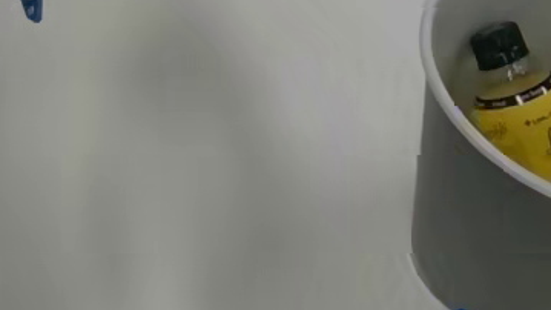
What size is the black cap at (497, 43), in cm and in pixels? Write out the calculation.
Real size ~ 2.8 cm
Endpoints: (490, 24), (505, 64)
Size in the image = sqrt((505 - 490)**2 + (64 - 24)**2) = 43 px
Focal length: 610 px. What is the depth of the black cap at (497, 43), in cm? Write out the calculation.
Distance = focal length * real size / size in the image = 610 * 2.8 / 43 = 39.7 cm
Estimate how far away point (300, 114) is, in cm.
59.3
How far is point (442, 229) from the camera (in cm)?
38.8
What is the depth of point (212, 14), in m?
0.687
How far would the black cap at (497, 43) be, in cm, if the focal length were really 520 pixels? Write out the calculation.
Distance = focal length * real size / size in the image = 520 * 2.8 / 43 = 33.9 cm
